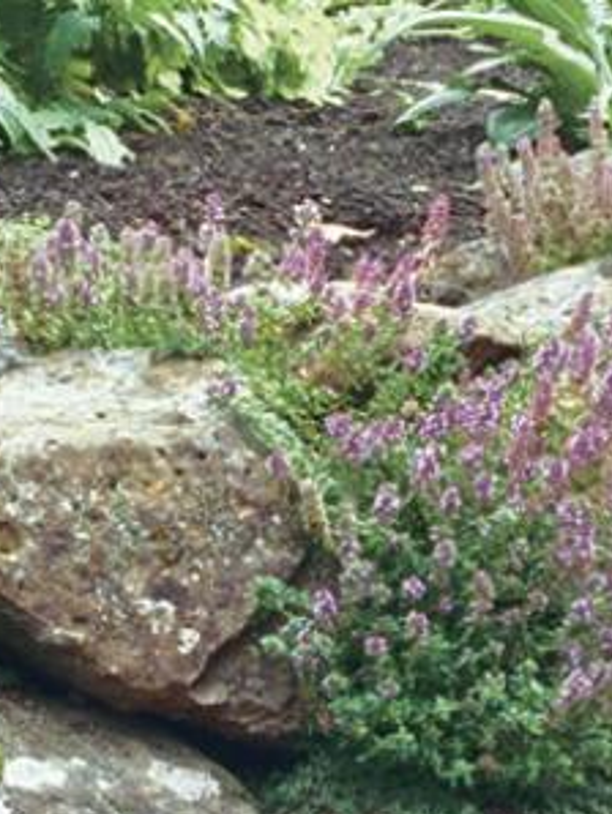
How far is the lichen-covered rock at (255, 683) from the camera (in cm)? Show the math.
Opposite edges: (187, 693), (305, 694)
Real size ≈ 22.1 cm
Size in pixels = sqrt((305 - 187)^2 + (694 - 693)^2) = 118 px
Focal length ≈ 2360 px
Depth = focal length * real size / size in pixels = 2360 * 22.1 / 118 = 442.0 cm
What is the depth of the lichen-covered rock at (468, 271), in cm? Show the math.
Opposite edges: (421, 291), (503, 254)
Real size ≈ 22.6 cm
Size in pixels = sqrt((503 - 421)^2 + (291 - 254)^2) = 90 px
Depth = focal length * real size / size in pixels = 2360 * 22.6 / 90 = 592.6 cm
